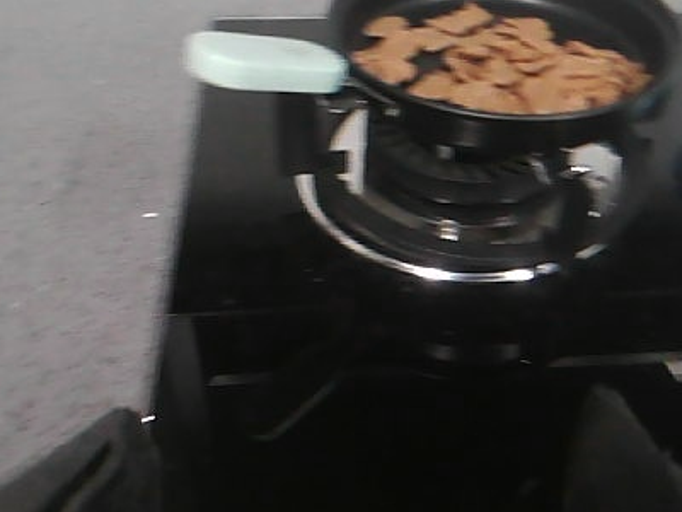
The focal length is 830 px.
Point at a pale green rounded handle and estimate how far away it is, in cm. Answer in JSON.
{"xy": [224, 60], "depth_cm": 29.7}
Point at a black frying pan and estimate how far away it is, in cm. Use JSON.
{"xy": [595, 5], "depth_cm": 43.1}
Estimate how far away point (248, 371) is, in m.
0.35
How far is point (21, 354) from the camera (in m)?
0.36
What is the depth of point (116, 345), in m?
0.36
